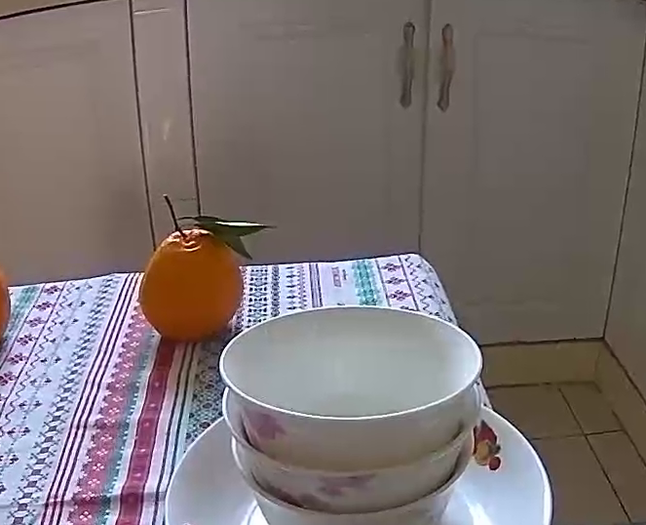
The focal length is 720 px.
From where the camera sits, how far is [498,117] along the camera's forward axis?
1.188 m

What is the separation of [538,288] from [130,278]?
88.9 centimetres

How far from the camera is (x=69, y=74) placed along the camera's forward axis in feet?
3.703

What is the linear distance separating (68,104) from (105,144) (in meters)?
0.096

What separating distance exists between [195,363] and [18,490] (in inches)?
6.52

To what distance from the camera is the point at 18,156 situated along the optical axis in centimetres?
117.7

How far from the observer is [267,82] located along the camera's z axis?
1157 mm

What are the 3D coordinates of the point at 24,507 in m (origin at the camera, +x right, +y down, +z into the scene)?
(-0.179, 0.134, 0.384)

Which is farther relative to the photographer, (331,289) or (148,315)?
(331,289)

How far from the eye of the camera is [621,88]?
1165mm

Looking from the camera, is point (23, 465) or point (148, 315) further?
point (148, 315)

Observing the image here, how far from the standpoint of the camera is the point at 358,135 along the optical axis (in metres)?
1.198

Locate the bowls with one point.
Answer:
(351,417)

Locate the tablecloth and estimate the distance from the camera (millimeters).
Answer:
[59,417], 467 millimeters

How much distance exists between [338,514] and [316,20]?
3.188 ft

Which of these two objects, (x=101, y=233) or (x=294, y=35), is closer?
(x=294, y=35)

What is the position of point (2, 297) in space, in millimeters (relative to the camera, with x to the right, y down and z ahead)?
(-259, 18, 548)

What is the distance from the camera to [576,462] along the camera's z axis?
1.186 metres

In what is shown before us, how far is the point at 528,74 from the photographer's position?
45.56 inches
